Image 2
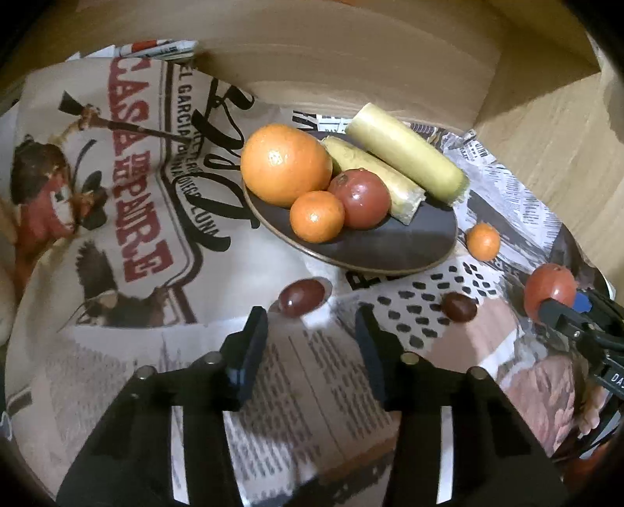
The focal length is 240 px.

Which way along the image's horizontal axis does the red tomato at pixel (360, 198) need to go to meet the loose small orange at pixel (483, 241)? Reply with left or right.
right
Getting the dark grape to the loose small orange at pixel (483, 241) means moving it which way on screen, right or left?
right
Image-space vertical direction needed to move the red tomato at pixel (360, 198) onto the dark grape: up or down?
down
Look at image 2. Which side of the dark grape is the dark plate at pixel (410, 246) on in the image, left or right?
right
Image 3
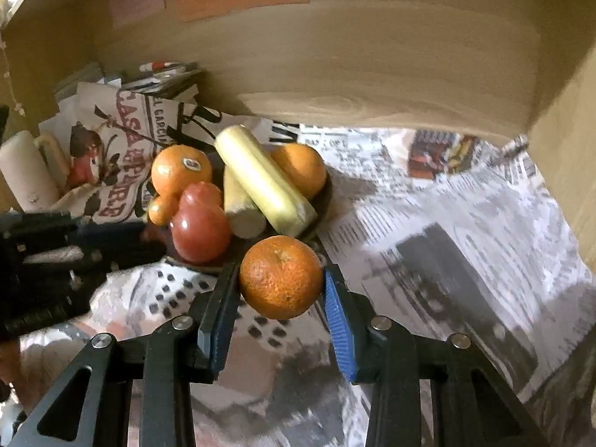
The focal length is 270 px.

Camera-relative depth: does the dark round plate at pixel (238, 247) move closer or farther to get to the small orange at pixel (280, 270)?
closer
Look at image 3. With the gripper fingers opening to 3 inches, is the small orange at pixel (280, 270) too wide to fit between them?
no
